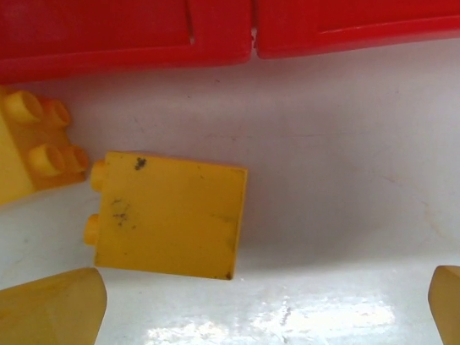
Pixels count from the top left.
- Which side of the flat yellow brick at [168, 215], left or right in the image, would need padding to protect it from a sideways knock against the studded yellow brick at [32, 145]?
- Left.
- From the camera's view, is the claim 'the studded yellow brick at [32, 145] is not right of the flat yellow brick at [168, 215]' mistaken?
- No.
